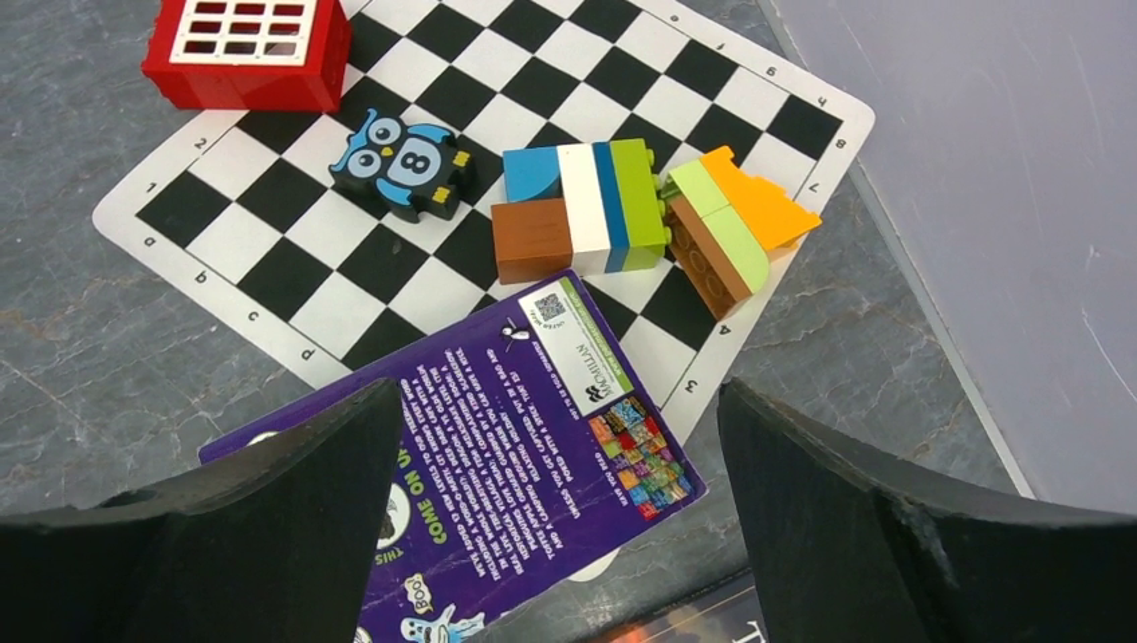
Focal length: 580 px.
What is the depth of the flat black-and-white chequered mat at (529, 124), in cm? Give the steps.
Physical span: about 38.9 cm
Edge pixels: (141, 261), (755, 45)
Apparent span = sqrt((755 - 141)^2 + (261 - 45)^2) = 651 px
Depth = focal length * physical span / apparent span = 580 * 38.9 / 651 = 34.7 cm
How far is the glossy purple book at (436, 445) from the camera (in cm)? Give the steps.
Physical span: about 12.8 cm
Edge pixels: (384, 358), (529, 599)
Apparent span = sqrt((529 - 384)^2 + (599 - 358)^2) = 281 px
Depth = focal length * physical span / apparent span = 580 * 12.8 / 281 = 26.4 cm
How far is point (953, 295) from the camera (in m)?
0.333
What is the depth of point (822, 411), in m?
0.303
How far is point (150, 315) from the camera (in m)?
0.301
